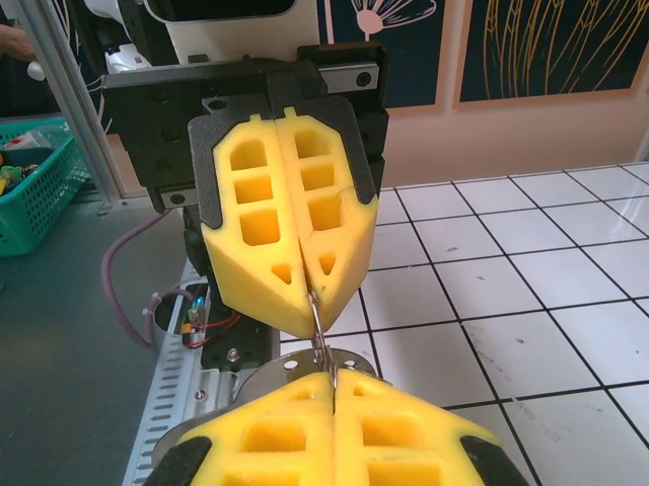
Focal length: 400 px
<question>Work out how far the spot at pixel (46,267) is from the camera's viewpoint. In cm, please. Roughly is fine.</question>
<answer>around 56 cm</answer>
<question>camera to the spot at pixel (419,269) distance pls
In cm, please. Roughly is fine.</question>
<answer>around 51 cm</answer>
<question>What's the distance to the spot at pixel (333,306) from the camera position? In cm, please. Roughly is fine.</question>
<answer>around 11 cm</answer>
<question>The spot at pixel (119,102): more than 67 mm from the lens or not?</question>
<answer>yes</answer>
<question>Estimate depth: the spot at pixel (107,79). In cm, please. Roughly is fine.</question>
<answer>around 13 cm</answer>
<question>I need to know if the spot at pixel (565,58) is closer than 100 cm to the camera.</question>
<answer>yes</answer>
